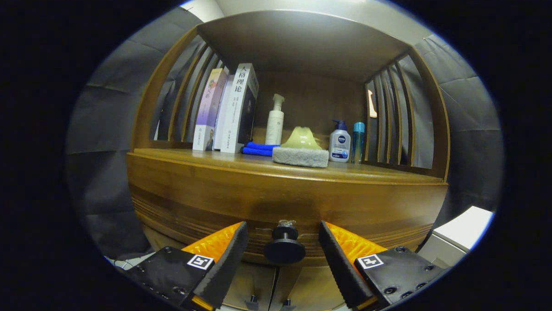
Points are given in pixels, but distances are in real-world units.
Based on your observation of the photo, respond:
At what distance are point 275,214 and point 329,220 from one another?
5.7 centimetres

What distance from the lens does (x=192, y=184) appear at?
5.76 inches

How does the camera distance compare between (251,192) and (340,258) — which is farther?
(251,192)

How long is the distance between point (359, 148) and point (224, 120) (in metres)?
0.380

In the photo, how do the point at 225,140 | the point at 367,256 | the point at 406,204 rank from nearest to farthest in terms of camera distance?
the point at 367,256 → the point at 406,204 → the point at 225,140

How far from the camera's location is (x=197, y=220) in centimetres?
14.9

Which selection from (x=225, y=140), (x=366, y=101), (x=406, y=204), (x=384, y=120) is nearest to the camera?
(x=406, y=204)

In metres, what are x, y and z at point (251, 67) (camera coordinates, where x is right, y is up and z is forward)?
(-0.067, 0.260, 0.323)

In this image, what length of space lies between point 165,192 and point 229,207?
3.76 inches

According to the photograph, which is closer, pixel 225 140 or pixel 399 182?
pixel 399 182

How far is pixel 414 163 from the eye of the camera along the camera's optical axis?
0.722ft

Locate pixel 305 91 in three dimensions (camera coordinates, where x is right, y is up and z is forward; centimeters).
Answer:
(10.3, 26.9, 49.8)

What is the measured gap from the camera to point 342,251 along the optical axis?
7.7 centimetres

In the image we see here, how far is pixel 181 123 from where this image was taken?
302 millimetres

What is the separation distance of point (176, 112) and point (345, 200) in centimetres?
36.4

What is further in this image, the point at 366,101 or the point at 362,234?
the point at 366,101

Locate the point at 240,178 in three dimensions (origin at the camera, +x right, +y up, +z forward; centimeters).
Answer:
(-3.4, -2.4, 14.1)

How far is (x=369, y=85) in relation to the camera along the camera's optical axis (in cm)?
44.4

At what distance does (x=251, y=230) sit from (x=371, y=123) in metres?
0.527

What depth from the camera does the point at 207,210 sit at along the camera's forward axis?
14.7 centimetres

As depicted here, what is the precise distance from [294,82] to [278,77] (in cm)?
6.7

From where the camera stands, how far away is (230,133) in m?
0.314

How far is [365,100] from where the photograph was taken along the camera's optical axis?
476mm
